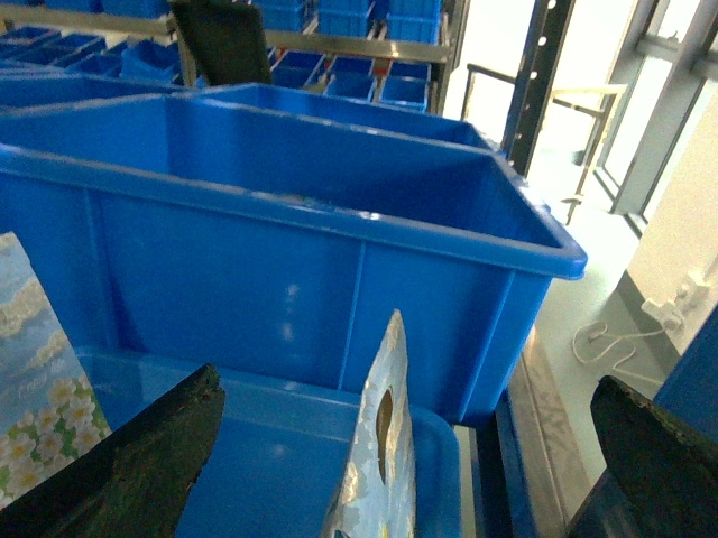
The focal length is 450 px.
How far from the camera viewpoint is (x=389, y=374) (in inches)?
7.57

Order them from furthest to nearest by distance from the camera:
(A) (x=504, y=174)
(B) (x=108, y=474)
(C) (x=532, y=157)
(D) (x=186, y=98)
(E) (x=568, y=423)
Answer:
(C) (x=532, y=157) > (D) (x=186, y=98) > (A) (x=504, y=174) > (E) (x=568, y=423) > (B) (x=108, y=474)

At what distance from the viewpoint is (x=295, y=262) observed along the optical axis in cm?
30.5

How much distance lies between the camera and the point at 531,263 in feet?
0.937

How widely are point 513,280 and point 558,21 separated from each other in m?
0.543

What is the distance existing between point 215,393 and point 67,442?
257 mm

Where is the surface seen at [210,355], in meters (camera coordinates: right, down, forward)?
(-0.125, 0.060, 0.355)

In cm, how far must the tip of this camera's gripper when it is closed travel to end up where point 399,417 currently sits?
11.7

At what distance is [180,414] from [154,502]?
1.5 centimetres

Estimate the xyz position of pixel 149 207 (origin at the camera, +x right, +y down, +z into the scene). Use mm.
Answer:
(-146, -49, 299)

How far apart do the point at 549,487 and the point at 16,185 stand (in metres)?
0.413

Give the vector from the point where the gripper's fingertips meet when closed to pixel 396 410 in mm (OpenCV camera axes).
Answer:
(4, 37, 103)

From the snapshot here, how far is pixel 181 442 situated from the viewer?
8.3 cm

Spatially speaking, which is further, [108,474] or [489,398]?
[489,398]

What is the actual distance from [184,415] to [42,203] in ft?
0.991

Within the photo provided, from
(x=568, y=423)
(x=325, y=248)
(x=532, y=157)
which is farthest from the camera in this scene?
(x=532, y=157)

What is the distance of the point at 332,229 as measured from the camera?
0.287m

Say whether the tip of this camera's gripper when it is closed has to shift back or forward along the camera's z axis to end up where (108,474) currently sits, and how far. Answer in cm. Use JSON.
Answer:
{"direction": "back", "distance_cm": 3.5}

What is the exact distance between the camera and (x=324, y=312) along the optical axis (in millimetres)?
321

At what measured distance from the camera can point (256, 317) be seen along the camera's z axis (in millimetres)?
331

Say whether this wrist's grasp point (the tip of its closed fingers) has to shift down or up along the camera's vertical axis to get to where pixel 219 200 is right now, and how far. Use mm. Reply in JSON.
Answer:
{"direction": "up", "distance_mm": 75}

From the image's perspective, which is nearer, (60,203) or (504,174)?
(60,203)

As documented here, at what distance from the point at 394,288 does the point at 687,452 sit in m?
0.235

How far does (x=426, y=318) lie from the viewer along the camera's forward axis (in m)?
0.315

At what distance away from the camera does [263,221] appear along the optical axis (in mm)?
295

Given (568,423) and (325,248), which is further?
(568,423)

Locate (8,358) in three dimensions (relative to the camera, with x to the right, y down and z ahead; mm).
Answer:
(-203, 44, 251)
